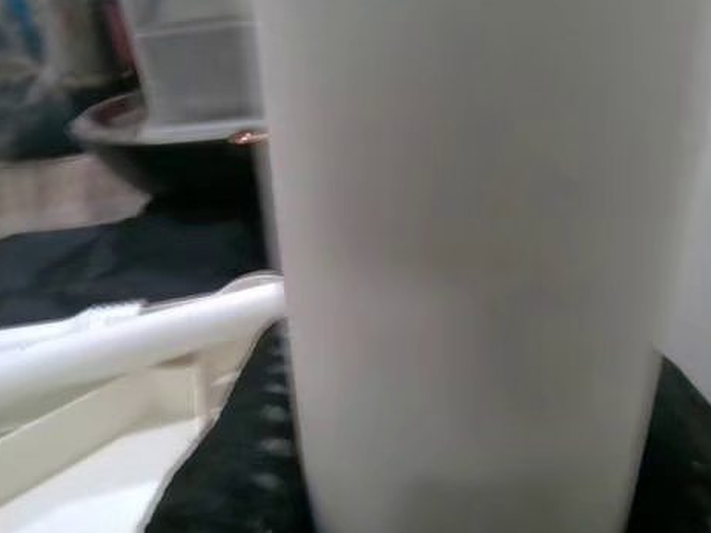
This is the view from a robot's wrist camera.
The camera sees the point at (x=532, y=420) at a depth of 5.3 cm.
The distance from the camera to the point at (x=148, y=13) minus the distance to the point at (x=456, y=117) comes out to 53.7 cm.
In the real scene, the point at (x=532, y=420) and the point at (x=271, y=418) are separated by 2.7 cm, point to point.
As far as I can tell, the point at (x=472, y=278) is 5.5 cm from the camera.
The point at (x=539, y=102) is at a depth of 5.2 cm.
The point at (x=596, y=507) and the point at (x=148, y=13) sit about 63.0 cm from each other.
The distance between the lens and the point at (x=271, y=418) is 6.4 cm.
